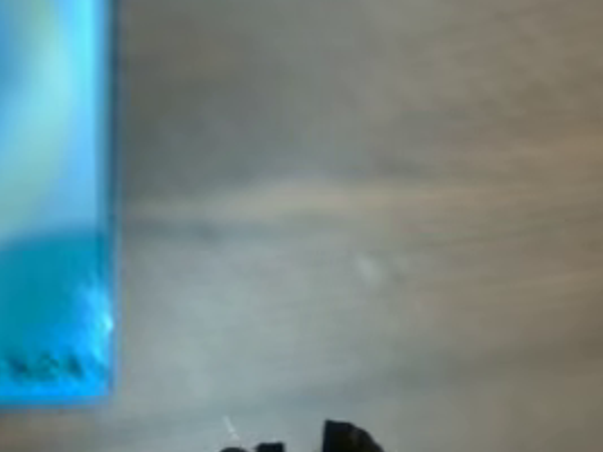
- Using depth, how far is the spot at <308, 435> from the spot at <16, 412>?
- about 9.1 cm
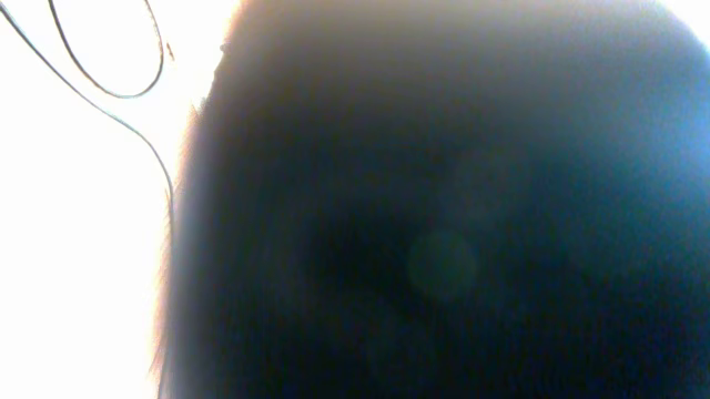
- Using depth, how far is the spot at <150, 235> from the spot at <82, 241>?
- about 9.8 cm
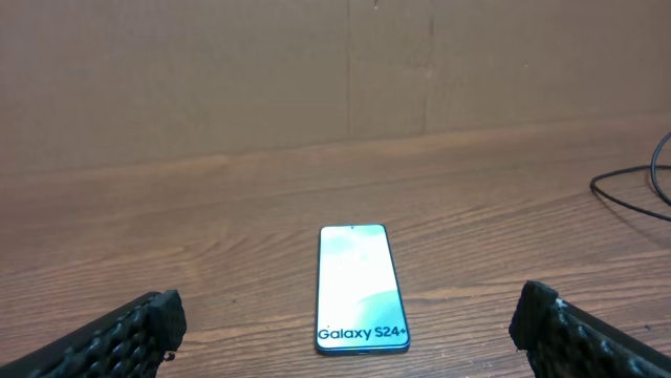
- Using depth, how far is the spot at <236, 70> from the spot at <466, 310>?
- about 47.9 cm
